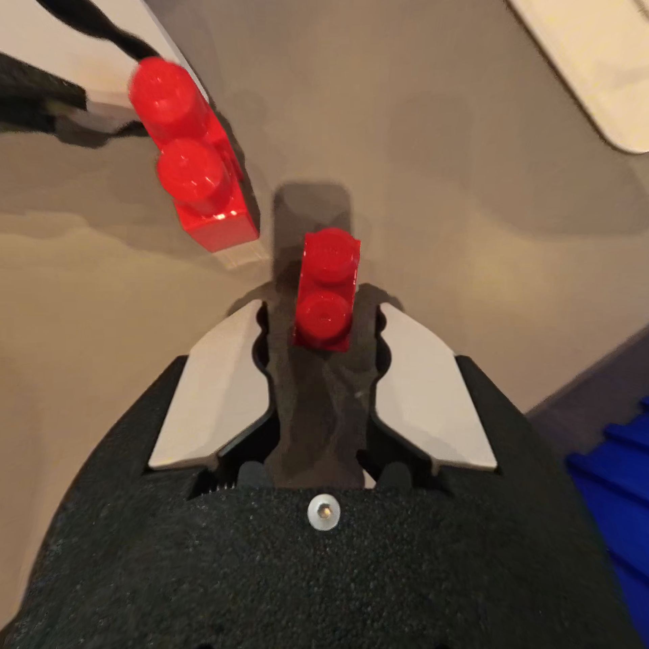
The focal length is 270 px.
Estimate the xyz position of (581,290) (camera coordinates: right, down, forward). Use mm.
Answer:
(171, -22, 181)

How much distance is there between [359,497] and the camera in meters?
0.050

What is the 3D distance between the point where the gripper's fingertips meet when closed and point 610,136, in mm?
227

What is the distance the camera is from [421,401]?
2.93 inches

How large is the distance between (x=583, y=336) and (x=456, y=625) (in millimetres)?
212

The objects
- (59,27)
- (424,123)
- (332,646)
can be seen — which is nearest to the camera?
(332,646)

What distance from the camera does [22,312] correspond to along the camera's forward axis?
6.17 inches

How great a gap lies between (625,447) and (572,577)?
0.188 metres

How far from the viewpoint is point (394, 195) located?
17.5cm

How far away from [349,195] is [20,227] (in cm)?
19.5

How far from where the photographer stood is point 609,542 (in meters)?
0.127

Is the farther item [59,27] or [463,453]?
[59,27]

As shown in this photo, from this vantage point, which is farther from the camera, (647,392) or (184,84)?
(647,392)

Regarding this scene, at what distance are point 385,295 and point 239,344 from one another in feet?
0.348

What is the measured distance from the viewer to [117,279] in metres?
0.161

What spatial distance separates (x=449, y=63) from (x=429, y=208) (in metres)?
0.098

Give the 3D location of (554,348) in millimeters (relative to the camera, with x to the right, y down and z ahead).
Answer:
(151, 16, 178)

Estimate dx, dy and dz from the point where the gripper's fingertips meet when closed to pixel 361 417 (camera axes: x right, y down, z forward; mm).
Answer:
(24, 68, 26)

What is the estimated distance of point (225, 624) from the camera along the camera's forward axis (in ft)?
0.122

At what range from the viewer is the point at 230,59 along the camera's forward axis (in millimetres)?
170

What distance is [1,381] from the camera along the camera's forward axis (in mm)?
155

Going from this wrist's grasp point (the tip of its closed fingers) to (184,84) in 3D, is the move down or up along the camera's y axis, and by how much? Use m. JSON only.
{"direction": "up", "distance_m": 0.088}

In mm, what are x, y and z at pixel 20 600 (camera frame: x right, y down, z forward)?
(-168, 153, 151)

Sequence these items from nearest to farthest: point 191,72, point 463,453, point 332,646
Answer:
point 332,646 → point 463,453 → point 191,72

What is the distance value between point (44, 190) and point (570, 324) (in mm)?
336

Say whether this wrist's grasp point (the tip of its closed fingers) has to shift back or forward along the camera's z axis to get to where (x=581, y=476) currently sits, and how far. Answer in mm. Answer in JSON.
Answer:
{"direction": "forward", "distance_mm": 21}

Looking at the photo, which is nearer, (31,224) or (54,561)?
(54,561)
